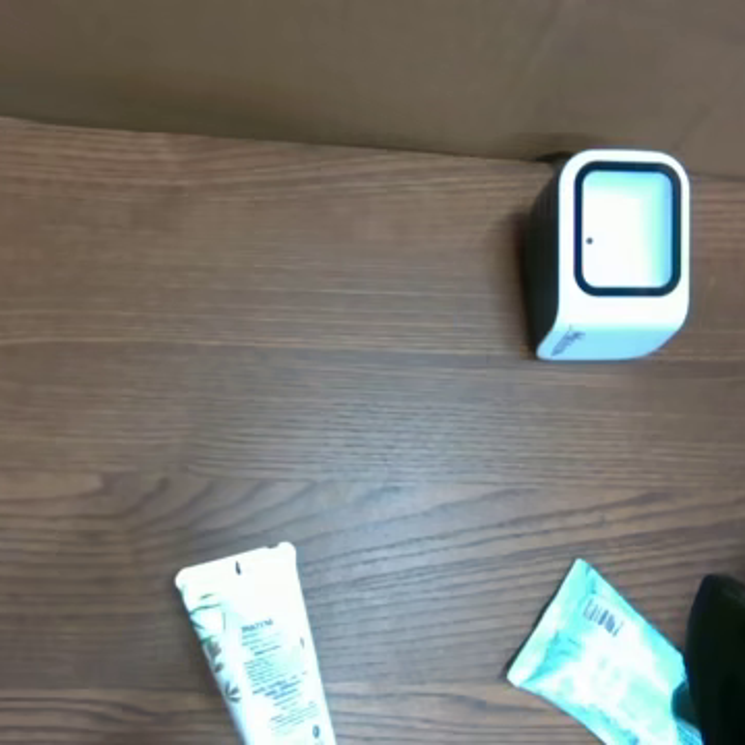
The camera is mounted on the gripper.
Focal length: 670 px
**I need to line up with the green packet. How far sideways? I need it in cm. Roughly is fine.**
17 centimetres to the right

**For alignment with the tube at (241, 590), would you move the gripper left or right?**
Left

**Ignoring left-right and up-down, how far ahead of the fingers along the gripper's axis is the tube at (241, 590)? I need it in cm. Roughly is fine.**
~22 centimetres

**If I want the jaws centered on the green packet vertically in the wrist view, how far up or down do I go? I need it in cm. Roughly is fine.**
27 centimetres down

